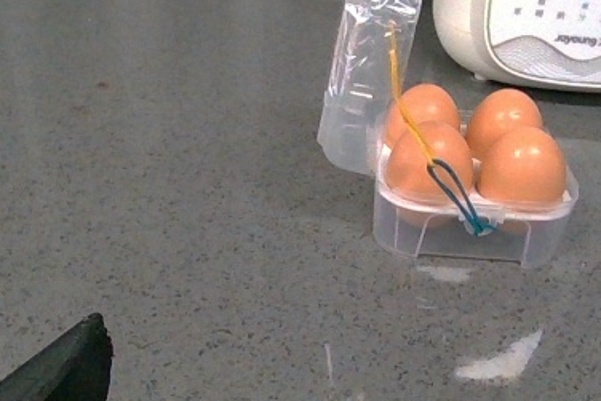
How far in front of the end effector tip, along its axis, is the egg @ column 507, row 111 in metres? 0.240 m
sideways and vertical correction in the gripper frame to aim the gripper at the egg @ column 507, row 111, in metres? Right by 0.095 m / down by 0.057 m
